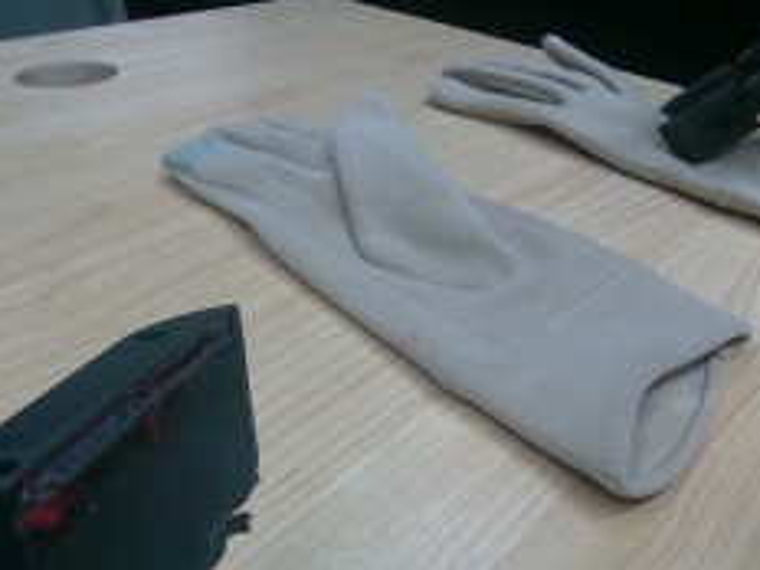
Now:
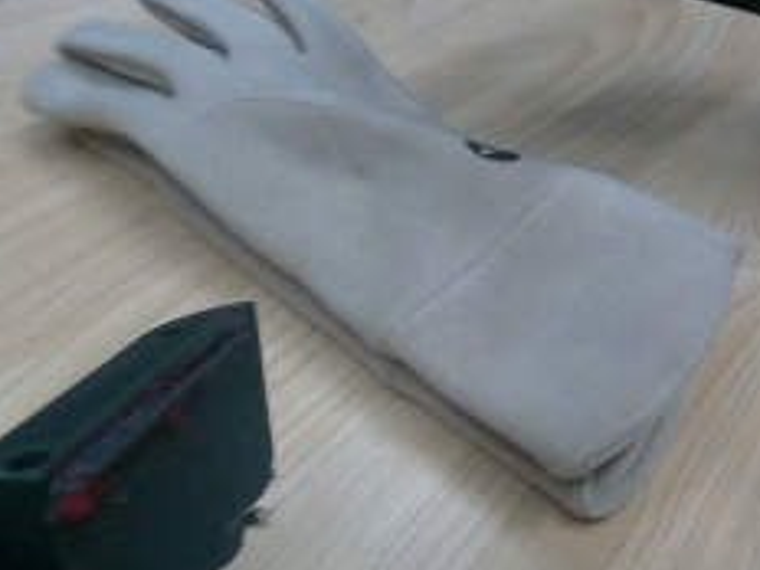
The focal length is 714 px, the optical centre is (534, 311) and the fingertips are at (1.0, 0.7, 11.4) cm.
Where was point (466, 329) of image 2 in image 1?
[515, 370]
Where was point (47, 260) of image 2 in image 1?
[151, 281]
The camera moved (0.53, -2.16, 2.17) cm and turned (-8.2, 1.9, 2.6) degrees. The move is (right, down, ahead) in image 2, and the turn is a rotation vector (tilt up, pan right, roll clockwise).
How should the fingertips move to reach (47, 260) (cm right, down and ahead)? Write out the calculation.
Same point in image 1: (151, 281)
Lens distortion: small
With the camera's turn undone = (151, 281) rotated by (8.2, -1.9, -2.6) degrees = (111, 194)
Shift in y = 194 - 260 = -66 px
Pixels from centre = 194 - 311 = -117 px
Depth = (focal length × move down - pixels from centre × move ahead) / shift = (714 × (-2.16) - (-117) × 2.17) / (-66) = (-1542.24 - (-253.89)) / (-66) = -1288.35 / (-66) = 19.5 cm
Right of the camera ≈ -13.5 cm
Down from the camera ≈ -1.4 cm
From the fingertips = (right, down, depth) - fingertips = (-13.5, -1.4, 19.5) - (1.0, 0.7, 11.4) = (-14.5, -2.1, 8.1) cm
If I closed now, would that point be between the fingertips? no
